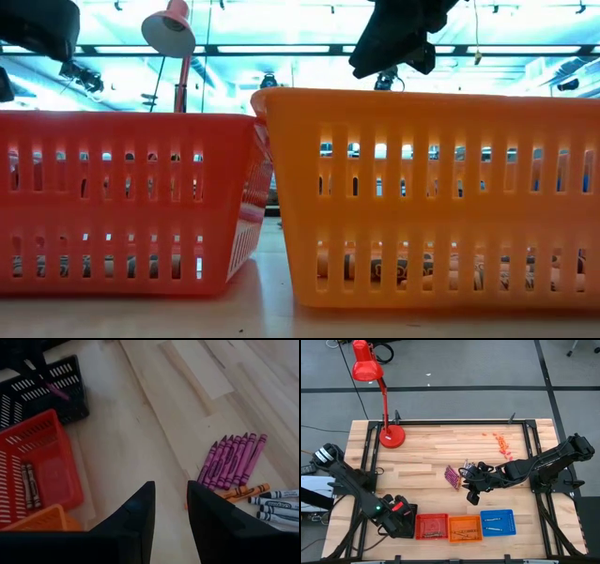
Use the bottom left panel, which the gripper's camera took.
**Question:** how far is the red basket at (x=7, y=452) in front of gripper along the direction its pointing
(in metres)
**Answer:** 0.205 m

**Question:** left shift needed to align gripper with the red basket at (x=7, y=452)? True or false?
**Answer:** true

